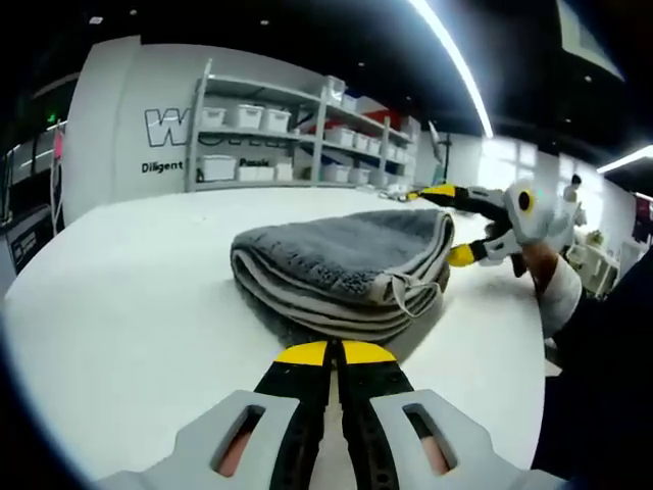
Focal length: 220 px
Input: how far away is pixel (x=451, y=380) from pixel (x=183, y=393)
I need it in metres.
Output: 0.18
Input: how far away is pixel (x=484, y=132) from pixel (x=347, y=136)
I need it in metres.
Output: 4.34
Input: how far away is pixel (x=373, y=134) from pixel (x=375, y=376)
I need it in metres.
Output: 4.65
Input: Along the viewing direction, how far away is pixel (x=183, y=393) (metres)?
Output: 0.09
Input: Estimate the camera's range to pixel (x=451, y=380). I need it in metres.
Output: 0.12
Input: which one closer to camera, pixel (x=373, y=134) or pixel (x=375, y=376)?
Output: pixel (x=375, y=376)
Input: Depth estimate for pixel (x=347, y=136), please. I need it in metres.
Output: 2.89
